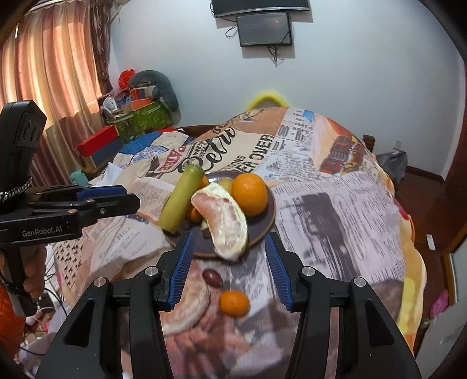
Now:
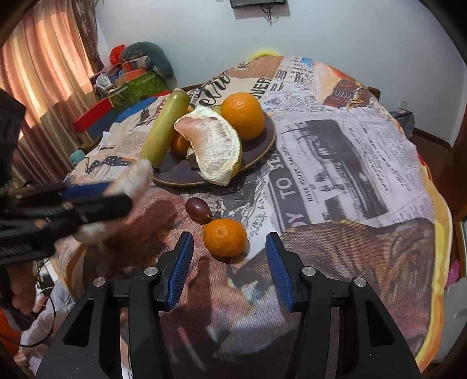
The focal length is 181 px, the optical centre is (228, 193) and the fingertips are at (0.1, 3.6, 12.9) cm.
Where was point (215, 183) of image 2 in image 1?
[226, 259]
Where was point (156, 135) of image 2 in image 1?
[174, 206]
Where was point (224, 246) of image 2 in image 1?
[234, 310]
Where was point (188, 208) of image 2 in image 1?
[204, 276]
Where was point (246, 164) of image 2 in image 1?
[250, 241]
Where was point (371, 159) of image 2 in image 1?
[354, 230]
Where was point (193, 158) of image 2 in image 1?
[207, 232]
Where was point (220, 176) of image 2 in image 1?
[231, 254]
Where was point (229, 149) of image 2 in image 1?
[239, 232]
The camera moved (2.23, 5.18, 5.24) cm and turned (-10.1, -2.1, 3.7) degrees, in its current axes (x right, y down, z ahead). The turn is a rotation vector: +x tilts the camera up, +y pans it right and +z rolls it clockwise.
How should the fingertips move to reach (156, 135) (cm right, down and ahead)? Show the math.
In image 1: (174, 206)
Lens distortion: too large to triangulate
Depth ≈ 20.8 cm
Right of the camera ≈ -9.1 cm
Down from the camera ≈ -7.4 cm
Offset = (right, down, depth) - fingertips = (-9.1, -7.4, 20.8) - (0.1, 3.6, 12.9) = (-9.2, -11.0, 7.9) cm
Is that point where the fingertips would close? no
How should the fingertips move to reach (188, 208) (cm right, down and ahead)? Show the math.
In image 1: (204, 276)
Lens distortion: too large to triangulate
Depth ≈ 16.9 cm
Right of the camera = (x - centre x) × depth / focal length = (188 - 228) × 16.9 / 181 = -3.7 cm
Down from the camera = (y - centre y) × depth / focal length = (208 - 193) × 16.9 / 181 = 1.4 cm
Offset = (right, down, depth) - fingertips = (-3.7, 1.4, 16.9) - (0.1, 3.6, 12.9) = (-3.8, -2.2, 4.0) cm
Is that point where the fingertips would close? no
